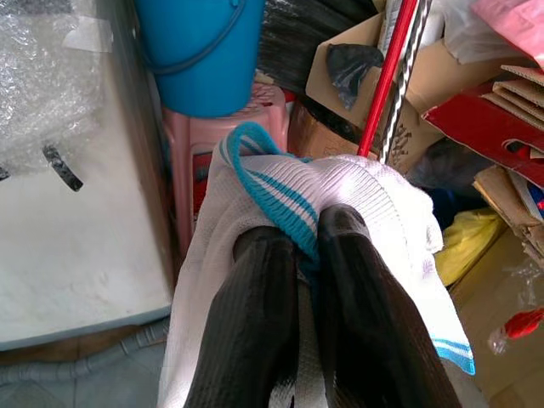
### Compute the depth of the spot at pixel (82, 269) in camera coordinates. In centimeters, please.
63.9cm

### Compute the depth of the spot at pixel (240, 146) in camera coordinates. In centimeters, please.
11.4cm

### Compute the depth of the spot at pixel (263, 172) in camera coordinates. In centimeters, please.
9.4cm

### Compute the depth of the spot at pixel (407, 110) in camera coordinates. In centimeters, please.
63.0cm

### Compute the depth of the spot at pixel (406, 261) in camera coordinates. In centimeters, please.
11.4cm

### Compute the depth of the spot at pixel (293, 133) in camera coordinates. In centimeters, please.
88.0cm

